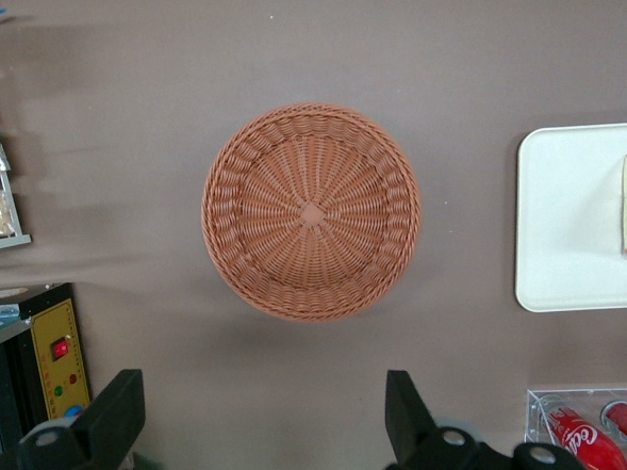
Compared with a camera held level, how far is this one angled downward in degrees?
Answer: 83 deg.
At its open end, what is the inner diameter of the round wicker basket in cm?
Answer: 27.6cm.
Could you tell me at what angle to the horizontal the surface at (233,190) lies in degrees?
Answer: 48 deg.
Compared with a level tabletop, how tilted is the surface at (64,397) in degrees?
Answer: 88 deg.
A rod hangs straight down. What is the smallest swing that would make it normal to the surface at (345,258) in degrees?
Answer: 5 deg.
